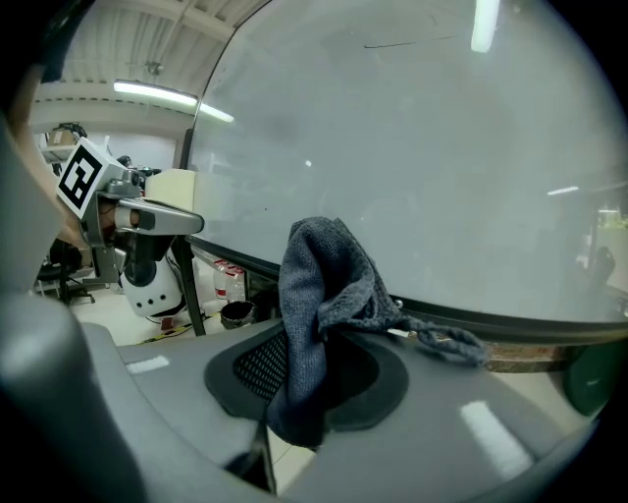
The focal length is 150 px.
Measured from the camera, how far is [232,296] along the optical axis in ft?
3.283

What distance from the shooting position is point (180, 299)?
0.652m

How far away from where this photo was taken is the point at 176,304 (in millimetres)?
611

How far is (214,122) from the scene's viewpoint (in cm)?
25.5

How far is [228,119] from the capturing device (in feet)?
0.780

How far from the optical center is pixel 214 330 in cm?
88.4

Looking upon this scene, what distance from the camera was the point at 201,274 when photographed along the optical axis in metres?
1.242

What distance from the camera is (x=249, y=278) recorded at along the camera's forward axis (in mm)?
942

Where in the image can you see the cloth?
(319, 295)
